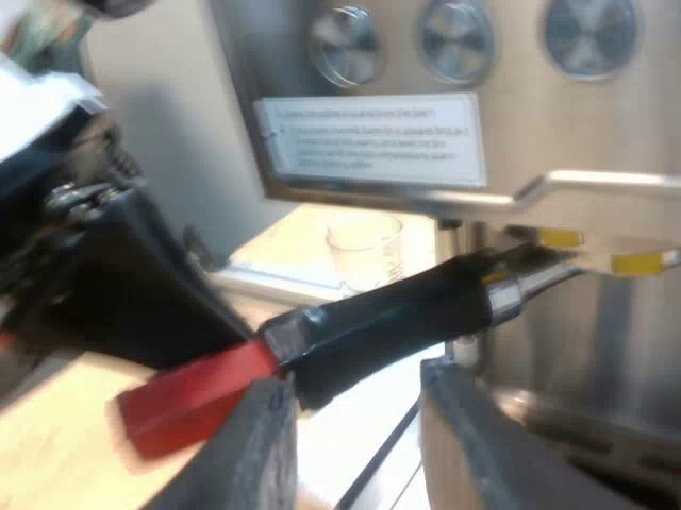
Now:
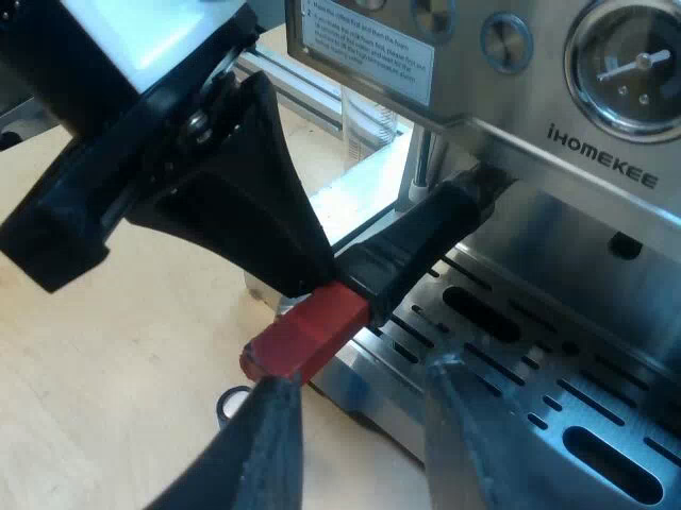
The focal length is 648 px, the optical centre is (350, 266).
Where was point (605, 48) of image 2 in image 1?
out of view
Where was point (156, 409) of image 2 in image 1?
out of view
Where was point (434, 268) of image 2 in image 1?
hidden
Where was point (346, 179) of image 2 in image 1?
hidden
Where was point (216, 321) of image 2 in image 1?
out of view
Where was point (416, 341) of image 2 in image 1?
out of view
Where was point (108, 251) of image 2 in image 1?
moved
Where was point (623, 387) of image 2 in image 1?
out of view
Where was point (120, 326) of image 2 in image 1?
out of view
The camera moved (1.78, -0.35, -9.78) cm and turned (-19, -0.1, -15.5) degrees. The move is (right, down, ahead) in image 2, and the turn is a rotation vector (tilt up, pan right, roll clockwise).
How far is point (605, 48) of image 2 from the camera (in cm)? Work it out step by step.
Match in image 1: out of view, so can't triangulate
Depth ≈ 19.7 cm
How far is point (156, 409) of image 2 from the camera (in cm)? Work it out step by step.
Match in image 1: out of view, so can't triangulate
Depth ≈ 42.5 cm
